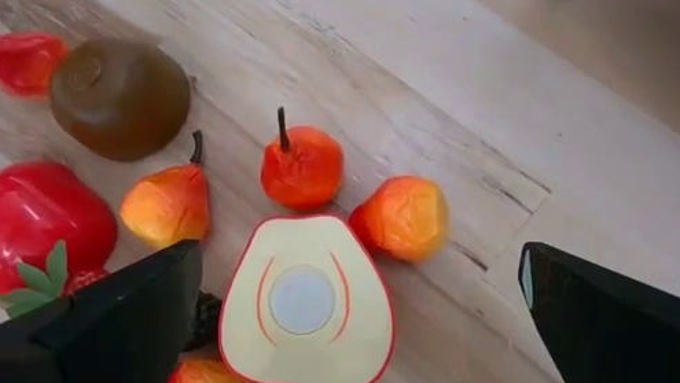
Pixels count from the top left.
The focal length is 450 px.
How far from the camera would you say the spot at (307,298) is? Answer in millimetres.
142 millimetres
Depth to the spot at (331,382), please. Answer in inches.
5.3 inches
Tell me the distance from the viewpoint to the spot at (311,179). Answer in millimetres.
150 millimetres
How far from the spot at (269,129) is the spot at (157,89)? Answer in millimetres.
45 millimetres
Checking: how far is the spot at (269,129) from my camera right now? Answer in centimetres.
17.9 centimetres
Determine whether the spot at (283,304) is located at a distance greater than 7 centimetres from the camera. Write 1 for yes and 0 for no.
1
